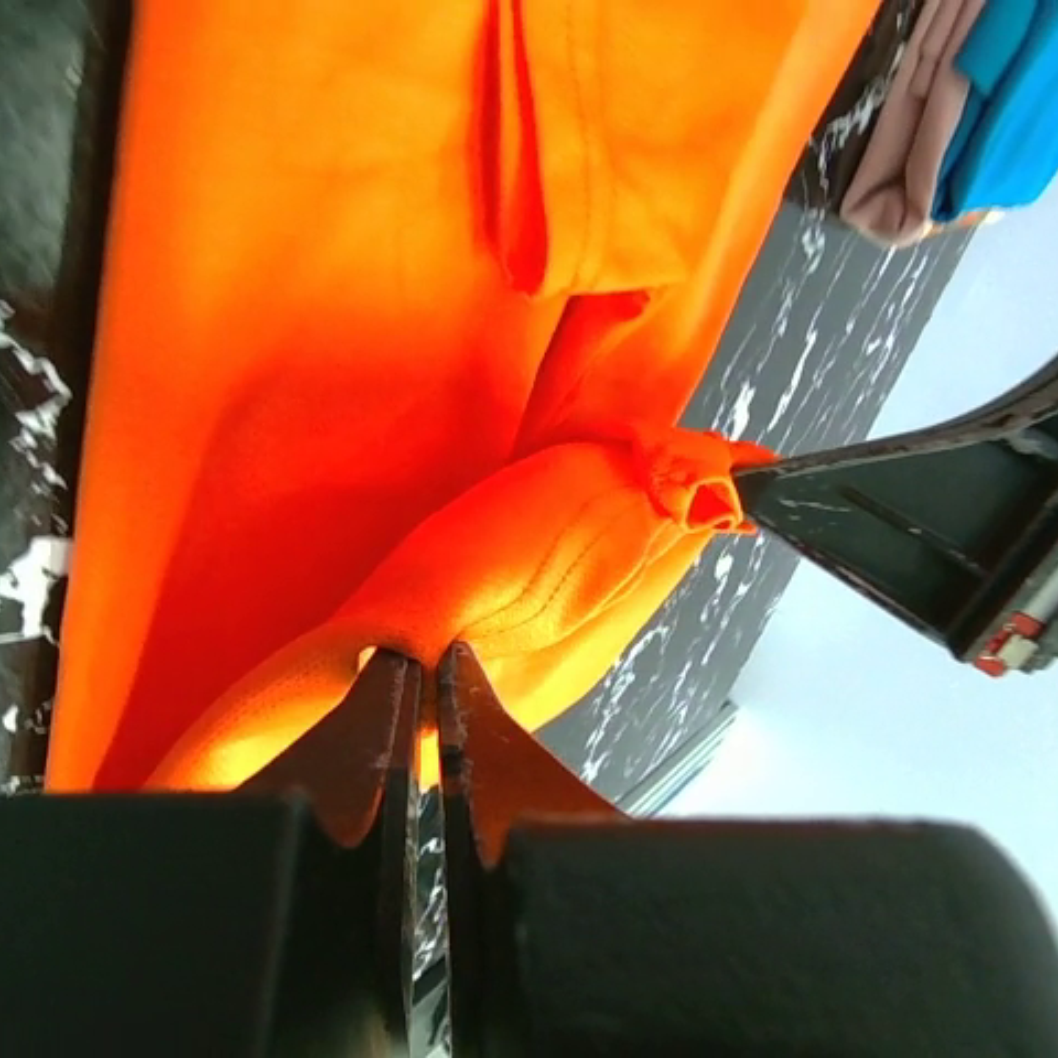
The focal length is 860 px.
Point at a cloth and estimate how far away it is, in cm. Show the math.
Location: (891, 188)
Edges: (887, 103), (952, 129)
Size in the image = sqrt((952 - 887)^2 + (129 - 103)^2) = 70 px
Physical size ≈ 2.5 cm
Distance = focal length * physical size / size in the image = 860 * 2.5 / 70 = 30.7 cm
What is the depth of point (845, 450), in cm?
27.0
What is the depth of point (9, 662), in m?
0.165
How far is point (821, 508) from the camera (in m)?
0.271
